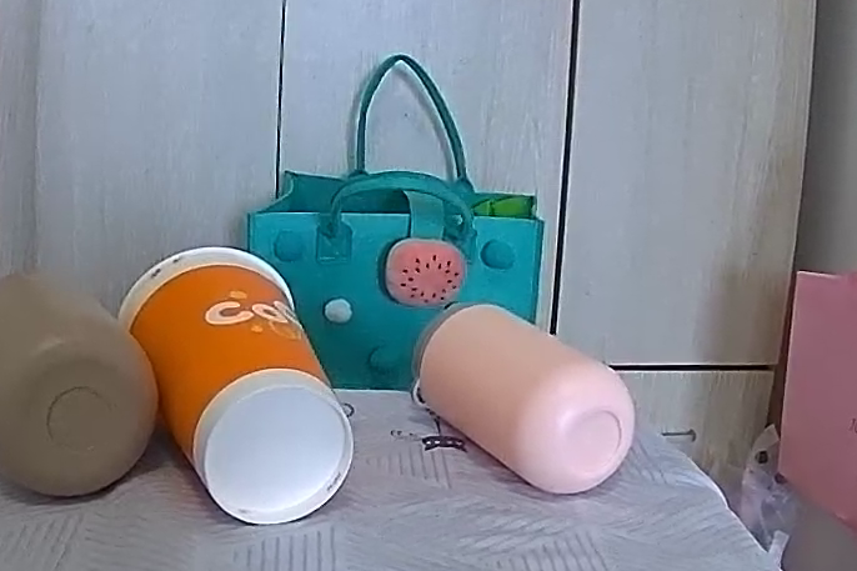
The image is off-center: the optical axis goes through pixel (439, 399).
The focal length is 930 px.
Q: Give three numbers, x, y, z, in centimetres: the position of the taupe cup relative to the camera, with axes x right, y up, z backward.
A: -14.0, 0.4, -33.4
Q: Taking the camera as the origin, where is the pink tumbler? Express it as x, y, z in centimetres along x right, y up, z backward.
A: 3.7, 0.4, -39.1
